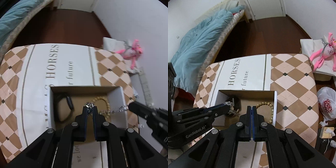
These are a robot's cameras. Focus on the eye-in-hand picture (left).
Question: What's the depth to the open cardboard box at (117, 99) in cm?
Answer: 20.4 cm

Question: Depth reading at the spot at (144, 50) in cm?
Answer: 57.6 cm

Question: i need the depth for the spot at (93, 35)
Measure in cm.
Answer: 106.4 cm

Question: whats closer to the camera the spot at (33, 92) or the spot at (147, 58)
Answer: the spot at (33, 92)

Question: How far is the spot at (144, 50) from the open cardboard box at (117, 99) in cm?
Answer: 74.5 cm

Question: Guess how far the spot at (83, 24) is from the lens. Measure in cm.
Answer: 113.4 cm

